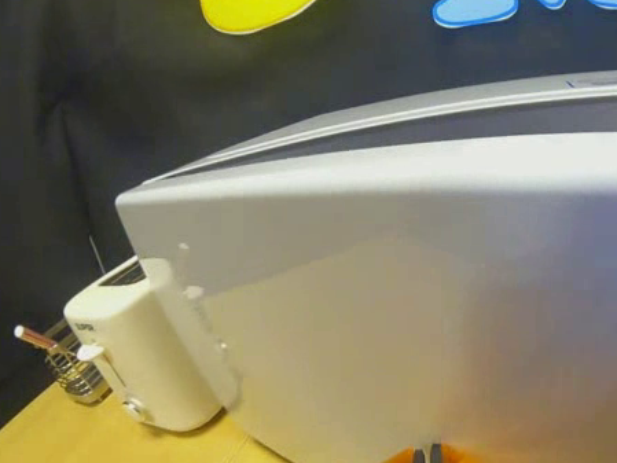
the point at 324,232 z distance from camera:
5 inches
straight-line distance the small white appliance located at 144,353 to the point at 305,29:
21 inches
larger camera distance the point at 558,173 or the point at 305,29:
the point at 305,29
